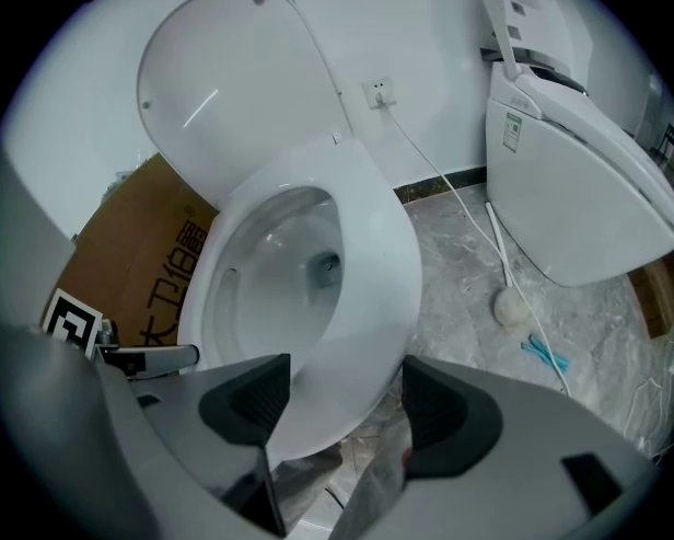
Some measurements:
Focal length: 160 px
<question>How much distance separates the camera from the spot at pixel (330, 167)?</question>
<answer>218 mm</answer>
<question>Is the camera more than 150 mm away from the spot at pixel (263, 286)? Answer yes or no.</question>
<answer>yes</answer>
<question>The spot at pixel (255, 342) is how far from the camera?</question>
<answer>261 mm</answer>
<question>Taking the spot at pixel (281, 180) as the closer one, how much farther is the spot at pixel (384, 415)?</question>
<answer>78 mm</answer>
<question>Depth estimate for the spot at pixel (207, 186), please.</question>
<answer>295 mm</answer>
